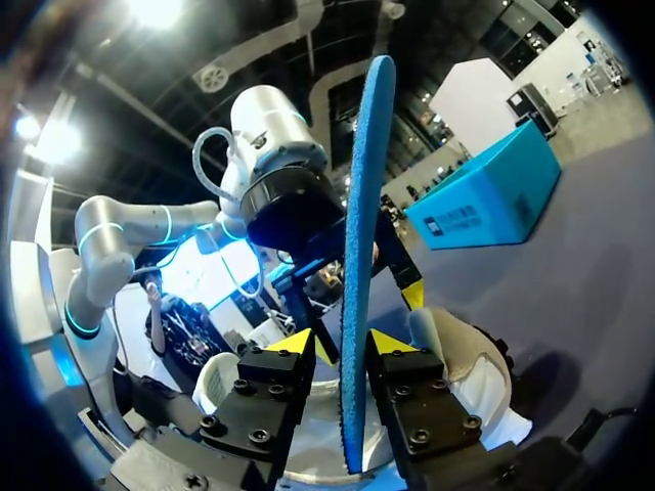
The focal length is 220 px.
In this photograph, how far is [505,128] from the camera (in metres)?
3.498

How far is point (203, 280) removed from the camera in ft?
5.185

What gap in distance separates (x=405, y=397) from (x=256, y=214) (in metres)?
0.134

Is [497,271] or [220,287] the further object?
[220,287]

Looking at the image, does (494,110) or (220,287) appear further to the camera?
(494,110)

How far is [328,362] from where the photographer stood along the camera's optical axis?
18.0 centimetres

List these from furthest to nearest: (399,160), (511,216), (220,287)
(399,160), (220,287), (511,216)

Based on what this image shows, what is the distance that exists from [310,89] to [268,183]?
6.731 m

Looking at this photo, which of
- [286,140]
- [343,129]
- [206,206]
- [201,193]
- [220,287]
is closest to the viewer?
[286,140]

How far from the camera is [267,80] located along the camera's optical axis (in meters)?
4.105

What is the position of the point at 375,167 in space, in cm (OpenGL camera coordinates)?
(1.2, 3.1, -7.4)

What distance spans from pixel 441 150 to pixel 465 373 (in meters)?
7.854

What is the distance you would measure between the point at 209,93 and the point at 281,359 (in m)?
6.347

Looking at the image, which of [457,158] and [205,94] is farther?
[457,158]

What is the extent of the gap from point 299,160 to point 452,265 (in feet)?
1.199

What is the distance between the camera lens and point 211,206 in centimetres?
56.5

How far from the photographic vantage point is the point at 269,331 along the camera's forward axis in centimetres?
405.9

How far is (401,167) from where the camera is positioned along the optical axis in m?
7.568

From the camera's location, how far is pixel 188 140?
429.6 cm

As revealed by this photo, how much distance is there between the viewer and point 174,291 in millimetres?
1481

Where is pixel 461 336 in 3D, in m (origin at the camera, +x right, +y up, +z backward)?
(0.063, -0.044, -0.095)

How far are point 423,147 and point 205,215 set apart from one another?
7.926 m

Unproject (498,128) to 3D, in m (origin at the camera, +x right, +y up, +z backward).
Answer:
(3.911, 3.071, -3.628)
